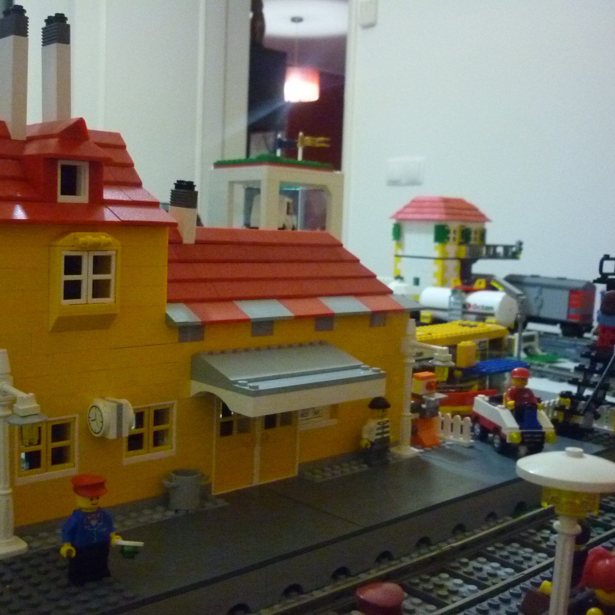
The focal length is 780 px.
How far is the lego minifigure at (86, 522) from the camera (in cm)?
32.0
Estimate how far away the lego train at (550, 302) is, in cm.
133.6
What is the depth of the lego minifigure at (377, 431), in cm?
47.6
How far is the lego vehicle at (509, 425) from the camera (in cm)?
54.5
